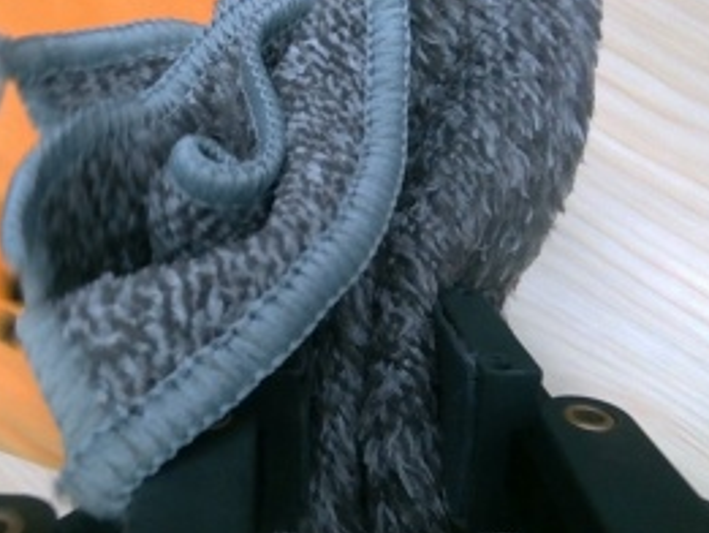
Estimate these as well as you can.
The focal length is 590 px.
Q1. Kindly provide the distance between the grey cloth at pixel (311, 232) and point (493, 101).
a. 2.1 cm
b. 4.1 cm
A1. b. 4.1 cm

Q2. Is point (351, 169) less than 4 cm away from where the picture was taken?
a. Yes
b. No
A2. b. No

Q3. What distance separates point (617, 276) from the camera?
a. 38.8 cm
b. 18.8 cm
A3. b. 18.8 cm

